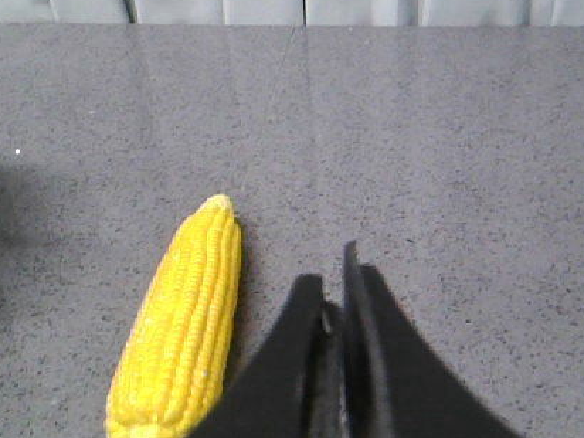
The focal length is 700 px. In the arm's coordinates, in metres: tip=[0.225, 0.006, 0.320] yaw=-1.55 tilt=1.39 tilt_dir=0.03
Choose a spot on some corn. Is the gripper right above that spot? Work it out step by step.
Corn: pixel (167, 379)
Where the gripper would land: below the picture
Error right in the picture ≈ -0.087 m
Error up in the picture ≈ 0.131 m
Picture right, in the arm's axes = (cos(yaw), sin(yaw)) = (cos(-1.55), sin(-1.55)) = (0.021, -1.000)
Picture up, in the arm's axes = (-sin(yaw), cos(yaw)) = (1.000, 0.021)
Move = error right × picture right + error up × picture up = -0.087 × (0.021, -1.000) + 0.131 × (1.000, 0.021) = (0.129, 0.090) m
Target = tip + move = (0.225, 0.006) + (0.129, 0.090) = (0.354, 0.096) m
Distance to move = √(0.129² + 0.090²) = 0.157 m
Lined up (within 0.02 m)? 0.157 ≥ 0.02, so no
